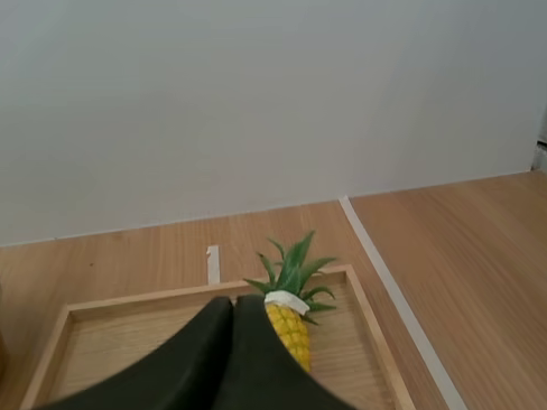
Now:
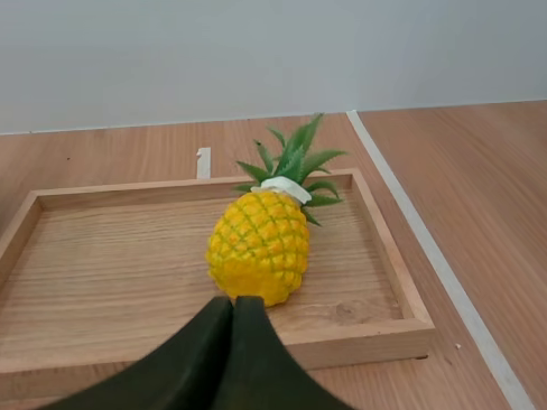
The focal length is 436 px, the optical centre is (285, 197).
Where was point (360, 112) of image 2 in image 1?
[351, 198]
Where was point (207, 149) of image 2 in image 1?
[216, 247]
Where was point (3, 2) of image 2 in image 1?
[34, 135]
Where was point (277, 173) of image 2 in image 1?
[278, 286]
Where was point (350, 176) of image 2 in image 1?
[344, 273]
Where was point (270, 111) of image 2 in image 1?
[270, 204]
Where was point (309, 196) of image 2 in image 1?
[307, 307]
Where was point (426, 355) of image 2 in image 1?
out of view
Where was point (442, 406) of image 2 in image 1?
out of view
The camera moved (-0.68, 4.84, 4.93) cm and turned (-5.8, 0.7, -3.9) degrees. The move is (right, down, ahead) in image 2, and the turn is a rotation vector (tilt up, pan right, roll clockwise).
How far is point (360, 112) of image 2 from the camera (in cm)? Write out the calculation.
In image 1: (351, 198)
Lens distortion: small
Without the rotation = (351, 198) rotated by (5.8, -0.7, 3.9) degrees = (347, 158)
Disparity in y = 158 − 112 = 46 px
Pixels from centre = 158 − 197 = -39 px
Depth = (focal length × move down − pixels from centre × move ahead) ÷ disparity = (436 × 4.84 − (-39) × 4.93) ÷ 46 = (2110.24 − (-192.27)) ÷ 46 = 2302.51 ÷ 46 = 50.1 cm
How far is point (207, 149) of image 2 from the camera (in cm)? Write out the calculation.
In image 1: (216, 247)
Lens distortion: small
Without the rotation = (216, 247) rotated by (5.8, -0.7, 3.9) degrees = (209, 198)
Disparity in y = 198 − 149 = 49 px
Pixels from centre = 198 − 197 = 1 px
Depth = (focal length × move down − pixels from centre × move ahead) ÷ disparity = (436 × 4.84 − 1 × 4.93) ÷ 49 = (2110.24 − 4.93) ÷ 49 = 2105.31 ÷ 49 = 43.0 cm
